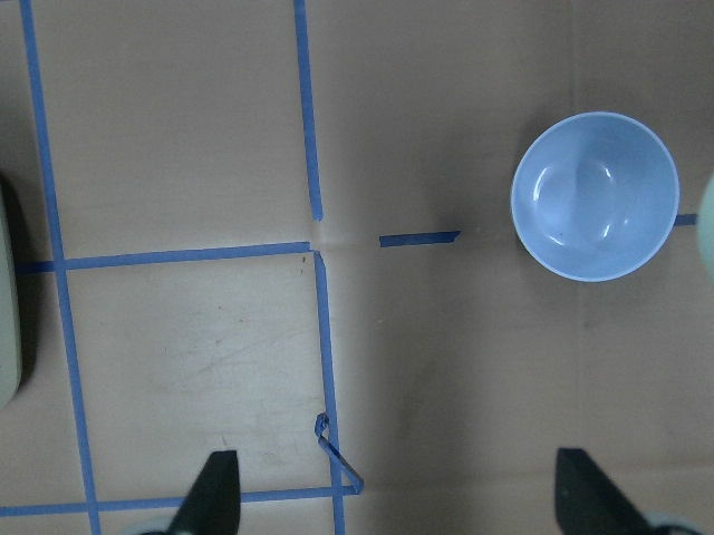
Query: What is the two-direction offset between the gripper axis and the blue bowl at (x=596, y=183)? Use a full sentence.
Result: To line the gripper up with the blue bowl at (x=596, y=183) in its own frame, it should move 20 centimetres to the right and 10 centimetres up.
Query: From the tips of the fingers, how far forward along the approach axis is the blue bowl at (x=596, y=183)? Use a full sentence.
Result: For the fingertips to be even with the blue bowl at (x=596, y=183), the arm must advance 31 centimetres.
